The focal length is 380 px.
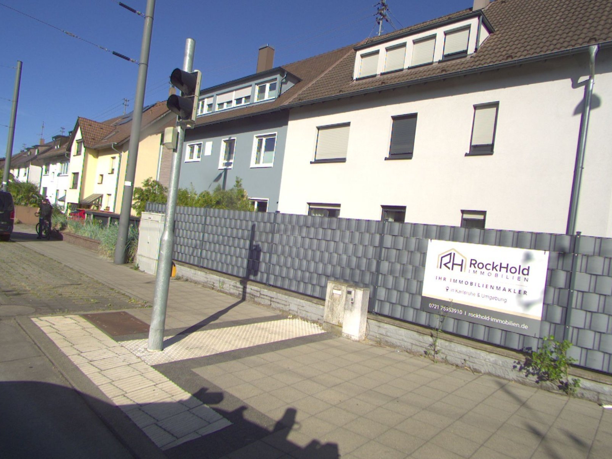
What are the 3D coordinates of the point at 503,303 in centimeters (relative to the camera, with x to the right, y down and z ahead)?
(250, 90, 475)

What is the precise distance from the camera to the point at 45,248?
13.7 metres

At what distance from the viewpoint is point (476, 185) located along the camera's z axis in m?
10.6

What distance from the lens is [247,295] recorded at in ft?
25.8

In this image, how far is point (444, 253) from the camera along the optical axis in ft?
17.4

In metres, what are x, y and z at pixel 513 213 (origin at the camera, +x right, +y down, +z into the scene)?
(5.47, -0.41, 9.93)

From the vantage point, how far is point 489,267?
16.1 ft

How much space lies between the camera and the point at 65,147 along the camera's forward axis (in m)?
40.8

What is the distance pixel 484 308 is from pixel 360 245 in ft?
6.94

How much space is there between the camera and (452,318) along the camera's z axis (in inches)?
201

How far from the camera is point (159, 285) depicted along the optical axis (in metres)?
8.66

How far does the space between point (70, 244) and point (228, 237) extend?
1092 cm

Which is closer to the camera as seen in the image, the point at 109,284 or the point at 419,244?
the point at 419,244

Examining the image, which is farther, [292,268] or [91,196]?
[91,196]

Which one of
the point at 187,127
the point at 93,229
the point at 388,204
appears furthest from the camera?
the point at 93,229

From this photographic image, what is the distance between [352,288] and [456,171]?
22.4 ft

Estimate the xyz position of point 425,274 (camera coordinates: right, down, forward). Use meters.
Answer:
(1.72, 0.63, 5.41)

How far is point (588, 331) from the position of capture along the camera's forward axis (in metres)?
4.16

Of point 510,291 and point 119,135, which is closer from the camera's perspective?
point 510,291

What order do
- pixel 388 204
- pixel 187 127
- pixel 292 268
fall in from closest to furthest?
1. pixel 187 127
2. pixel 292 268
3. pixel 388 204

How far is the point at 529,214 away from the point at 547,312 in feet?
20.1

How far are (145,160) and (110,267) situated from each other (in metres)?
20.9

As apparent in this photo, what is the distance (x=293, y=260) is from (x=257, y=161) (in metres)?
11.6
